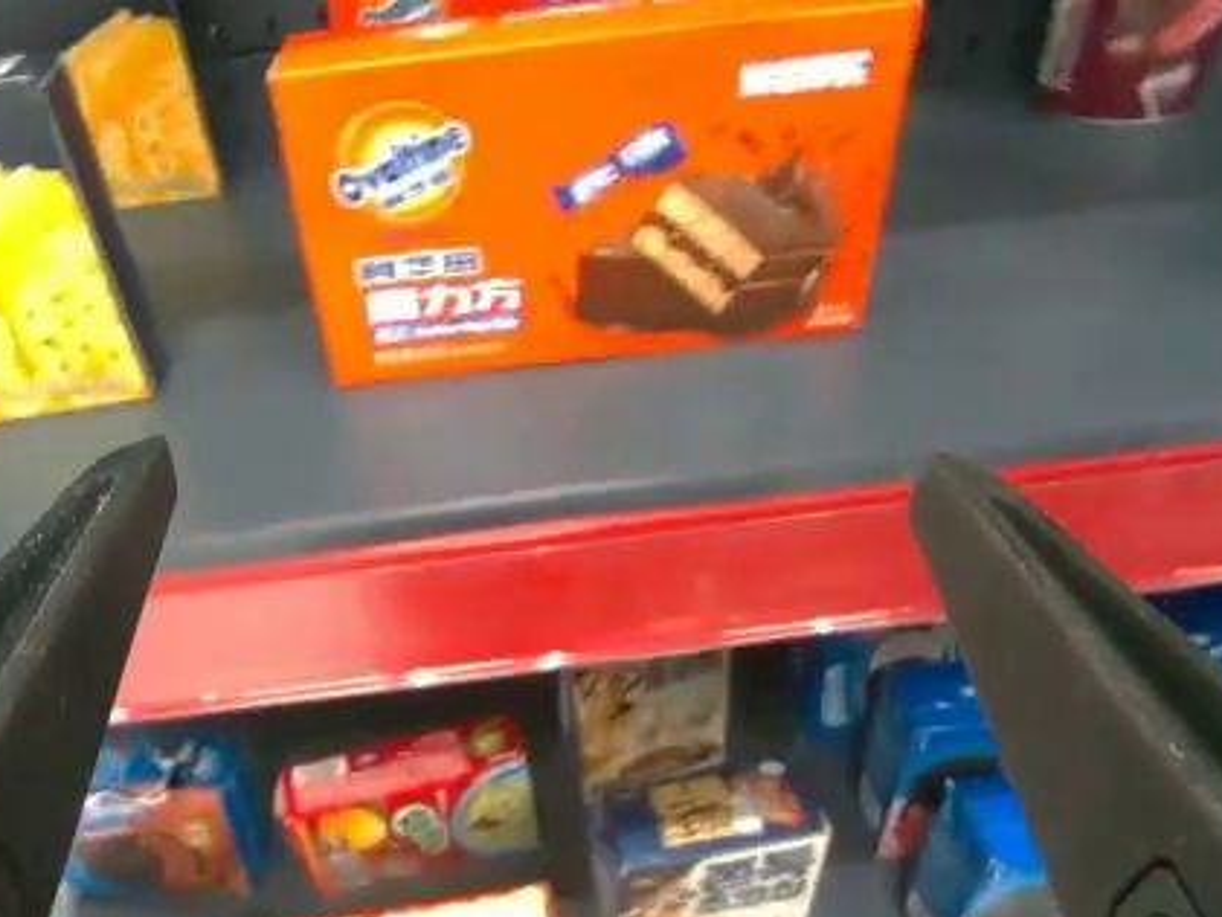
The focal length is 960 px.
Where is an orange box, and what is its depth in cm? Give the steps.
Pixel: (587, 175)
Edges: (296, 214), (896, 148)
Size in pixels = √((896 - 296)² + (214 - 148)²) = 604 px
Actual size ≈ 16.6 cm
Depth = focal length × actual size / size in pixels = 960 × 16.6 / 604 = 26.4 cm
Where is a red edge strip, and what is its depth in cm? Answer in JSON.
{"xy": [489, 605], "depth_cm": 25.5}
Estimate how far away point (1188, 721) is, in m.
0.084
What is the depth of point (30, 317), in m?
0.279
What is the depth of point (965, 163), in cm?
40.2
